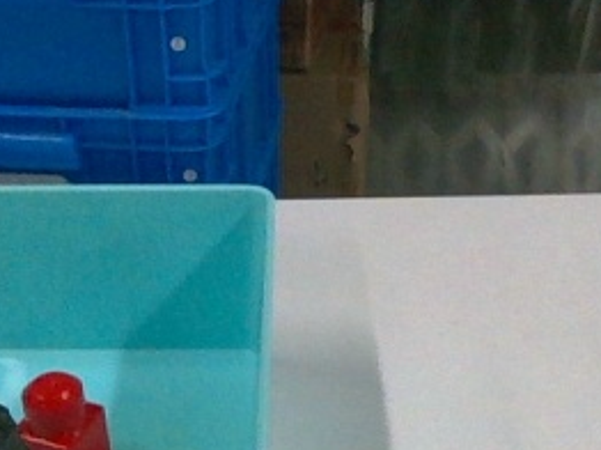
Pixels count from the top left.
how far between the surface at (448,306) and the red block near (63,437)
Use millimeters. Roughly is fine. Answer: About 253 mm
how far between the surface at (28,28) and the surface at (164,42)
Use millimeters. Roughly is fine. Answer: About 98 mm
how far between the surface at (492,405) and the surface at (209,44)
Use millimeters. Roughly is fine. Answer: About 334 mm
